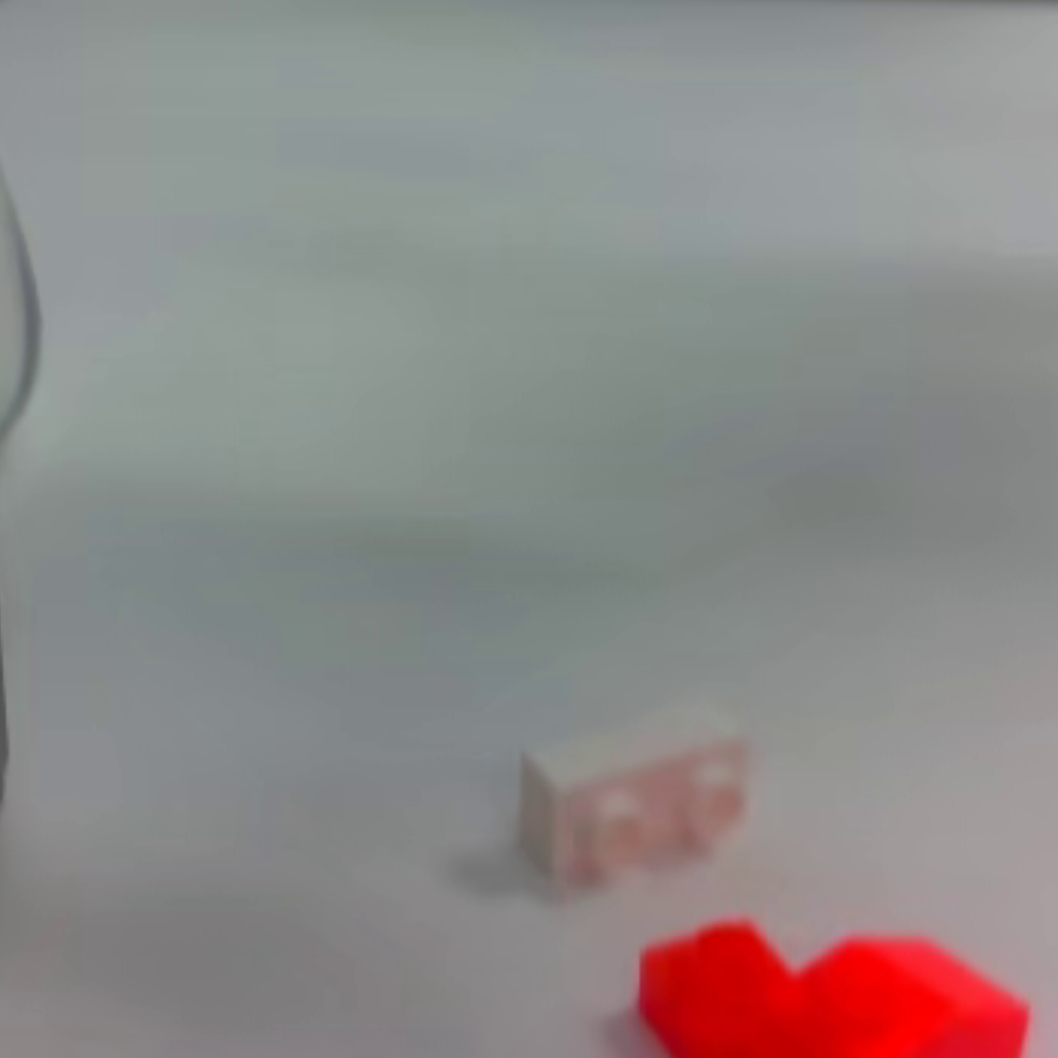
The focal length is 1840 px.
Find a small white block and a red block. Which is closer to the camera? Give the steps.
Small white block: at (632, 798), depth ≈ 25.4 cm
Red block: at (826, 1020), depth ≈ 20.9 cm
Depths: 20.9 < 25.4
Closer to the camera: red block
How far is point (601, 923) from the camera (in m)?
0.249
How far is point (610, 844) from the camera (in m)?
0.255
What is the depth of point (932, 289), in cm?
42.4
